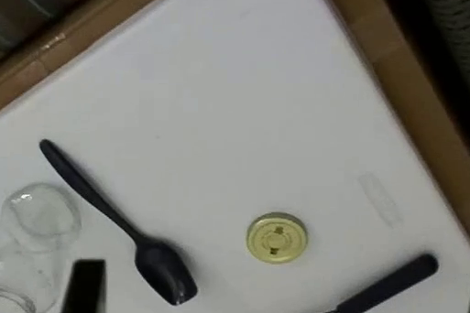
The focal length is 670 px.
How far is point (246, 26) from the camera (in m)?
0.622
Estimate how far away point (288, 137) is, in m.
0.683
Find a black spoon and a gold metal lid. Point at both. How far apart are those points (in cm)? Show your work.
Black spoon: pixel (162, 268), depth ≈ 77.2 cm
Gold metal lid: pixel (276, 236), depth ≈ 75.3 cm
Offset in the image plane ≈ 13.3 cm
Depth offset = 77.2 - 75.3 = 1.9 cm
Total distance = √(offset in the image plane² + depth offset²) = √(13.3² + 1.9²) = 13.4 cm
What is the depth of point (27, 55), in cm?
71.2
